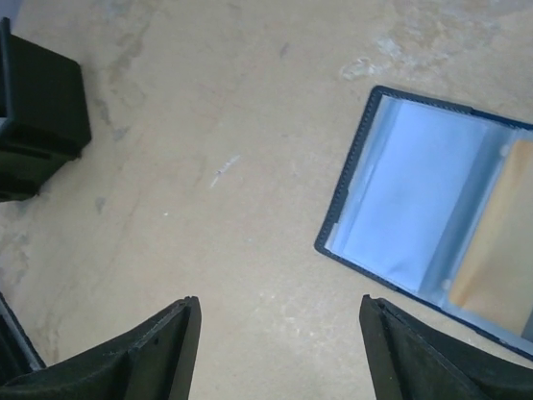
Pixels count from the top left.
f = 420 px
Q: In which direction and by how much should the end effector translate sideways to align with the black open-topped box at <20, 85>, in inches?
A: left: 9.4 in
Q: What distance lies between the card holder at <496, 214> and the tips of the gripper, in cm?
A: 12.5 cm
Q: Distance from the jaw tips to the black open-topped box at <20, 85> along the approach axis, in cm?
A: 25.8 cm
